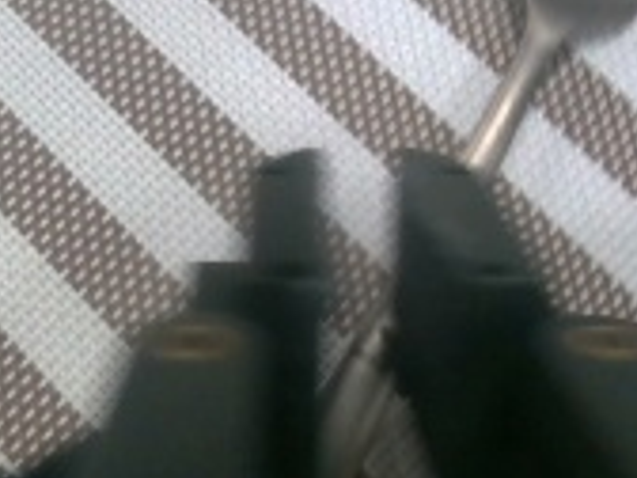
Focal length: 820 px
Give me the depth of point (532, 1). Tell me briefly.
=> Around 128 millimetres.
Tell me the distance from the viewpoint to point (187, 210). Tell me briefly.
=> Estimated at 119 millimetres.
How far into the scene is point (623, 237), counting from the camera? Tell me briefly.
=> Roughly 120 millimetres from the viewpoint.
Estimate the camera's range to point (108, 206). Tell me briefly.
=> The depth is 119 millimetres.
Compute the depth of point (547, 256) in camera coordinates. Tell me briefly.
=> The camera is 119 millimetres from point (547, 256).
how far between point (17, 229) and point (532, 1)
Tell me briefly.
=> That's roughly 84 millimetres.
